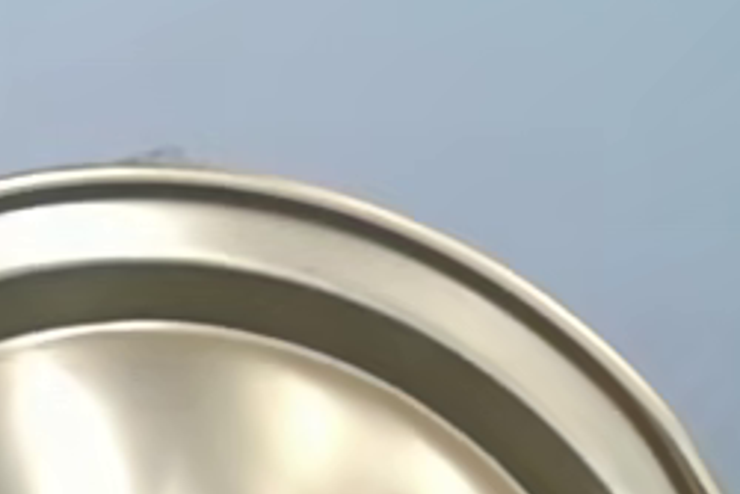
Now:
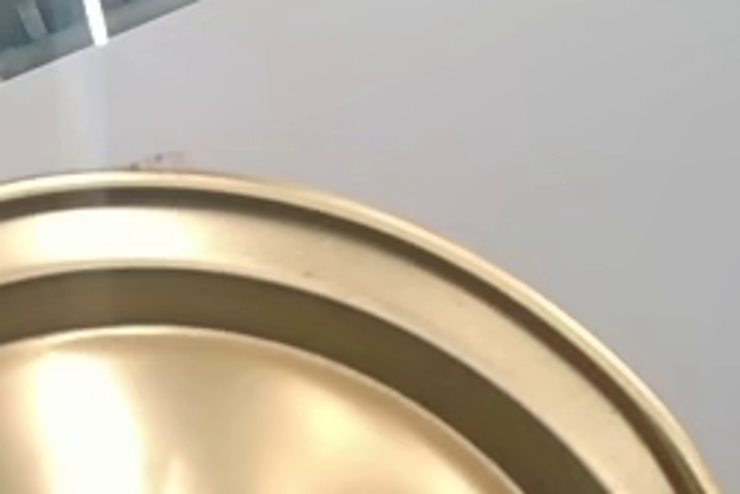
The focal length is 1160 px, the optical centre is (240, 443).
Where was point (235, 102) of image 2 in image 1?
out of view
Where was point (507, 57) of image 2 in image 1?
out of view
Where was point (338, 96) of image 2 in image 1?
out of view
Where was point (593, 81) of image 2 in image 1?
out of view
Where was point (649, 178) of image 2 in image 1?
out of view
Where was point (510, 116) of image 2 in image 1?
out of view
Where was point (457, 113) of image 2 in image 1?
out of view
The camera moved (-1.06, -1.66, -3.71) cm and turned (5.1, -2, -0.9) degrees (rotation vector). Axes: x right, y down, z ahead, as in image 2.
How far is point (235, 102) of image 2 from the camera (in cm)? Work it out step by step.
In image 1: out of view, so can't triangulate
Depth ≈ 30.1 cm
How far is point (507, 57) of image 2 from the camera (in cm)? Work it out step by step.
In image 1: out of view, so can't triangulate
Depth ≈ 30.7 cm
